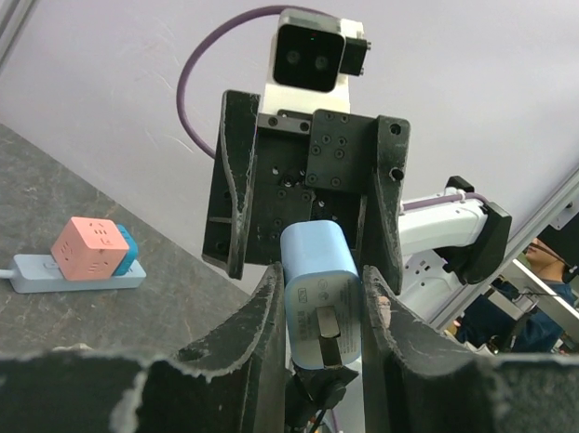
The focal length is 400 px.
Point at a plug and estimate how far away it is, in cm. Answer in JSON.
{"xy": [320, 302], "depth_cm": 13.7}
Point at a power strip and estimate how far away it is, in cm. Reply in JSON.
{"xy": [40, 275], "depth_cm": 48.5}
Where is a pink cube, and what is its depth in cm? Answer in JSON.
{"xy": [85, 248], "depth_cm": 49.1}
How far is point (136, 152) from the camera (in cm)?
79.6
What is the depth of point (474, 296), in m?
0.871
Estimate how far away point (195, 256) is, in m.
0.850
